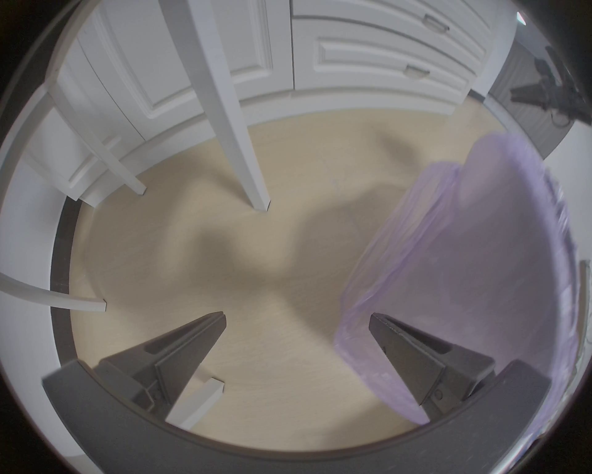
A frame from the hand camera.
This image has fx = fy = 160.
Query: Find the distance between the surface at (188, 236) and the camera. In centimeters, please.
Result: Maybe 28.1 centimeters.
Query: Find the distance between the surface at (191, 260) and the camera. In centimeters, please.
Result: Maybe 26.4 centimeters.
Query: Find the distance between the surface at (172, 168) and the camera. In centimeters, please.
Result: Maybe 34.8 centimeters.
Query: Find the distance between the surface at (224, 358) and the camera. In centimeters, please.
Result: Maybe 20.8 centimeters.
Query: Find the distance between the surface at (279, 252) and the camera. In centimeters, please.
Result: Maybe 26.5 centimeters.
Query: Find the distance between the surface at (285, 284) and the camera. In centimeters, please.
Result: Maybe 24.7 centimeters.
